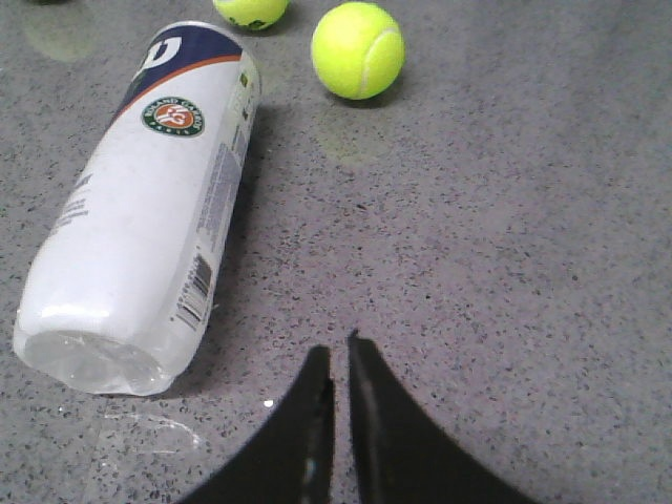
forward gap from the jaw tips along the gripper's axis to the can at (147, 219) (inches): 4
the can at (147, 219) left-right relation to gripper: left
